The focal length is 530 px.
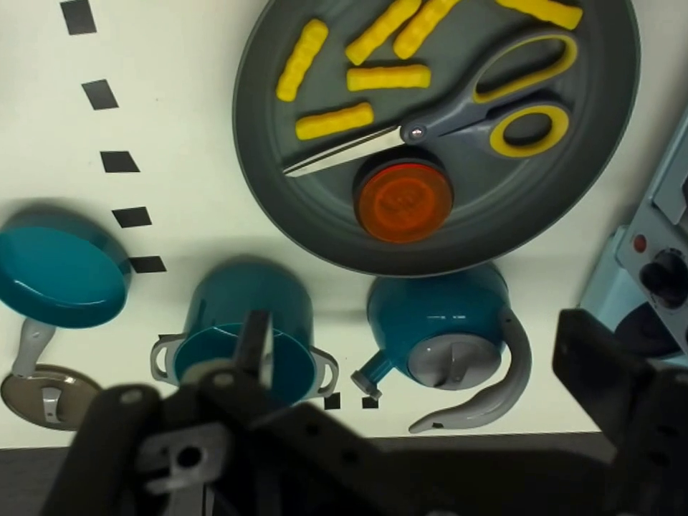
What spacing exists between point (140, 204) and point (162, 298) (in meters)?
0.103

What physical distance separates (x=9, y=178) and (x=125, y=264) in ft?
0.352

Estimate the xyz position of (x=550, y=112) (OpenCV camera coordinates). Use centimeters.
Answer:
(13.5, -9.6, 35.7)

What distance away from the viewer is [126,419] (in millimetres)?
98

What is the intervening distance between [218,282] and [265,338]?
0.304 m

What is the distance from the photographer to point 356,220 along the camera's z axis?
0.410 metres

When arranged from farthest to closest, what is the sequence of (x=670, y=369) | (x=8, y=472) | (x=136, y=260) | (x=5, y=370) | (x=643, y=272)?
(x=8, y=472) → (x=5, y=370) → (x=136, y=260) → (x=643, y=272) → (x=670, y=369)

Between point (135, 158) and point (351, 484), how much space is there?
0.355 m

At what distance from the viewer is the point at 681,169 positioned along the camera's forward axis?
0.358 metres

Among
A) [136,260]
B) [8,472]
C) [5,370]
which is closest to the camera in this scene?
[136,260]

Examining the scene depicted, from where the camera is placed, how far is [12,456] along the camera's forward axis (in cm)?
106.8

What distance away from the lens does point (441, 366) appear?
427mm

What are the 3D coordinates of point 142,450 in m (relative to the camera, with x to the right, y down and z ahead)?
(-0.037, 0.035, 0.094)

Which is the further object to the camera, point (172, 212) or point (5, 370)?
point (5, 370)

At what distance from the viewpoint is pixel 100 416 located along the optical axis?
99 millimetres

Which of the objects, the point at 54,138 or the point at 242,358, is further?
the point at 54,138

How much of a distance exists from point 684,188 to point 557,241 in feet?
0.349

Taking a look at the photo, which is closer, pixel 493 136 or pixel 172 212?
pixel 493 136

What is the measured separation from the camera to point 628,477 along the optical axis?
81 mm

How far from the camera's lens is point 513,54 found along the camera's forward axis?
340mm

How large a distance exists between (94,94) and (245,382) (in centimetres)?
30.8

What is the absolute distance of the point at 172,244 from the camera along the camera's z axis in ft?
1.415

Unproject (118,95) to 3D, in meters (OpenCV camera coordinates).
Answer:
(-0.153, -0.110, 0.348)
